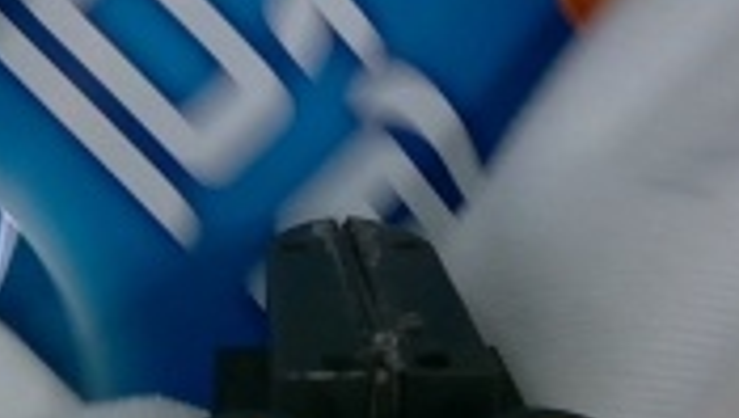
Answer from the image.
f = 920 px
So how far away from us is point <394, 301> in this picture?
Relative to the camera, point <394, 301> sits at a depth of 85mm.

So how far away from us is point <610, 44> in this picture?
Relative to the camera, point <610, 44> sits at a depth of 119mm.

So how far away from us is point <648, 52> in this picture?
Relative to the camera, point <648, 52> sits at a depth of 119mm.

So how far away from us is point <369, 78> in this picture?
Relative to the camera, point <369, 78> sits at a depth of 109mm.

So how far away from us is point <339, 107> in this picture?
Relative to the camera, point <339, 107> sits at a depth of 108mm.

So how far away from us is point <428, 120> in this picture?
Relative to the camera, point <428, 120> sits at a depth of 112mm.

